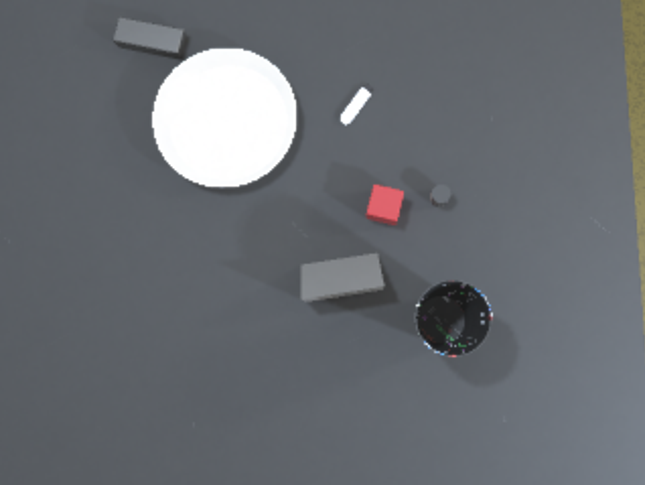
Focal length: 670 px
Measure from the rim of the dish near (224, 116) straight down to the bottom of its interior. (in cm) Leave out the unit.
1.8
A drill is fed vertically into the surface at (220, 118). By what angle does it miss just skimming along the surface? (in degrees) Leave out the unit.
90
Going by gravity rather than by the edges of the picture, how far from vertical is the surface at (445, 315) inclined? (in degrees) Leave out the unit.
90
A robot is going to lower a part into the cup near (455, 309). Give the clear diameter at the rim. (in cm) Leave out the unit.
6.3
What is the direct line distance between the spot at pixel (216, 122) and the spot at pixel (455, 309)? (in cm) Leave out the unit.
31.0
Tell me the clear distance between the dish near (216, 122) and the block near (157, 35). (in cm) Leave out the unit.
1.5
